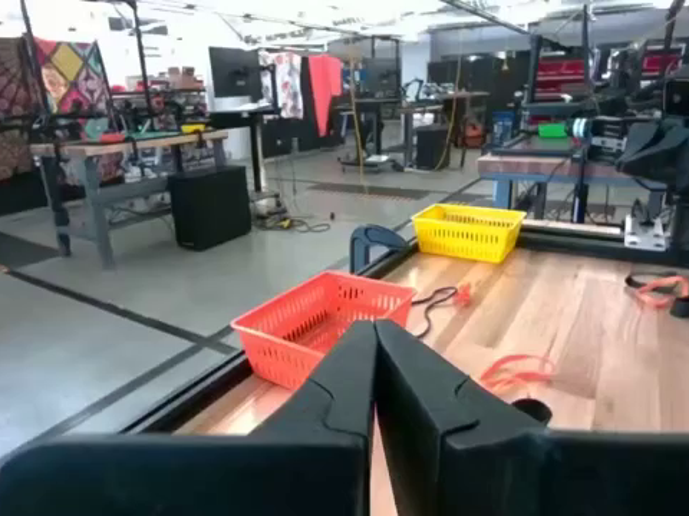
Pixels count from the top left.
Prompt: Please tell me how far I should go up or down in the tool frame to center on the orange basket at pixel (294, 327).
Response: Down: 0.169 m

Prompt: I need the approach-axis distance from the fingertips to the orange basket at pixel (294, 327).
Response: Roughly 0.326 m

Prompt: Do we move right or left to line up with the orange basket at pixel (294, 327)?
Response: Left

